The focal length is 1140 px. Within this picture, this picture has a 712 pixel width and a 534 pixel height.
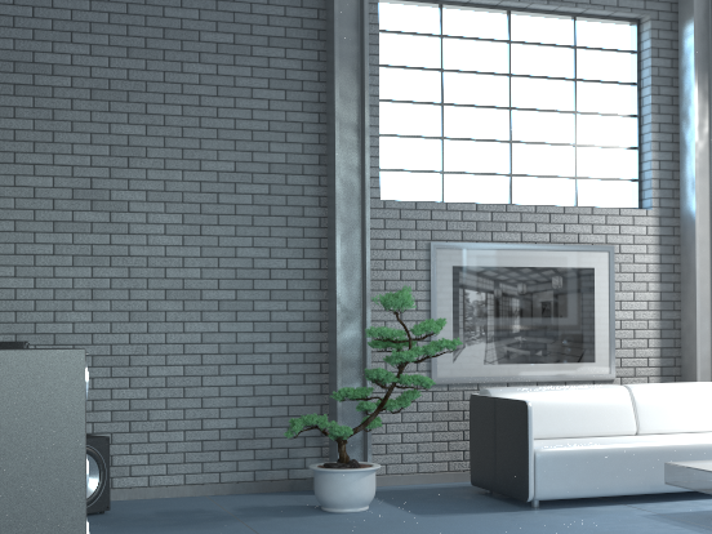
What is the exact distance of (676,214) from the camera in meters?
8.81

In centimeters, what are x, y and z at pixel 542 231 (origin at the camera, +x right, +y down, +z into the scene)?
(138, -26, 844)

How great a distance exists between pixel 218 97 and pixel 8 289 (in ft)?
6.13

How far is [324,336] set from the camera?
7881mm

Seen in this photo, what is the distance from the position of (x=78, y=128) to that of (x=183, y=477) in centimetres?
238

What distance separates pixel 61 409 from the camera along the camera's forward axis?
269cm

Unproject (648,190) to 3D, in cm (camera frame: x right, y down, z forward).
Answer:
(225, -59, 880)

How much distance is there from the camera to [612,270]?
8.58 metres

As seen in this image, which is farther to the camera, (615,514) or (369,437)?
(369,437)

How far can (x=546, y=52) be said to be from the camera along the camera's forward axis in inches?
345

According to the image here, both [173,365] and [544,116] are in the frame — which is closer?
[173,365]

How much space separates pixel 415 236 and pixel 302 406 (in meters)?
1.45

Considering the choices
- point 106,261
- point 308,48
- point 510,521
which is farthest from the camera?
point 308,48

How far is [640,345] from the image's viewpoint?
864 centimetres

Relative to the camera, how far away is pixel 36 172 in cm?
736

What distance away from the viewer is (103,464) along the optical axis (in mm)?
6817

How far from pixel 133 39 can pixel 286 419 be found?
2.72 meters

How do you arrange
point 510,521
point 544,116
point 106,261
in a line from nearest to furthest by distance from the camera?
point 510,521
point 106,261
point 544,116

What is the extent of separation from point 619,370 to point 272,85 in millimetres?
3333

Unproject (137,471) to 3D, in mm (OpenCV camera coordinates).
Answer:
(-1428, 1336, 7438)

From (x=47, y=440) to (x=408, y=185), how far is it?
587cm

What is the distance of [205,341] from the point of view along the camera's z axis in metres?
7.63
